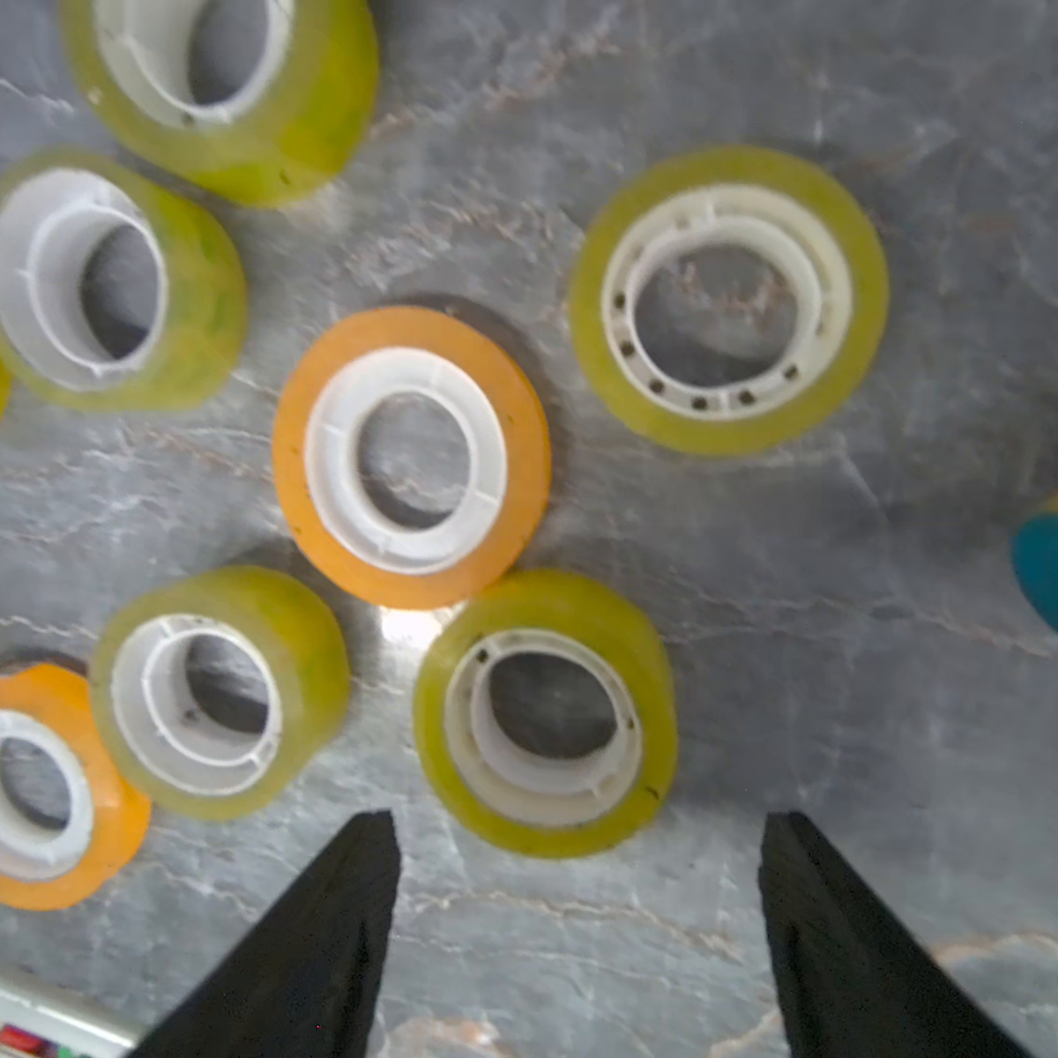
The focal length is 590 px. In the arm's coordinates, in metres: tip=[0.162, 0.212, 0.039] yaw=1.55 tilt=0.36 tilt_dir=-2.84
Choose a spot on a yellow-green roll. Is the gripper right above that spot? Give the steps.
Yellow-green roll: at (547, 716)
Going straight down, the gripper lands at: (585, 790)
Gap right in the picture ≈ -0.009 m
Gap up in the picture ≈ 0.008 m
Picture right, in the arm's axes = (cos(yaw), sin(yaw)) = (cos(1.55), sin(1.55)) = (0.021, 1.000)
Picture up, in the arm's axes = (-sin(yaw), cos(yaw)) = (-1.000, 0.021)
Move = gap right * picture right + gap up * picture up = -0.009 * (0.021, 1.000) + 0.008 * (-1.000, 0.021) = (-0.008, -0.009) m
Goal = tip + move = (0.162, 0.212) + (-0.008, -0.009) = (0.154, 0.203) m
Length of the move = sqrt((-0.008)^2 + (-0.009)^2) = 0.012 m
Lined up (within 0.02 m)? 0.012 < 0.02, so yes
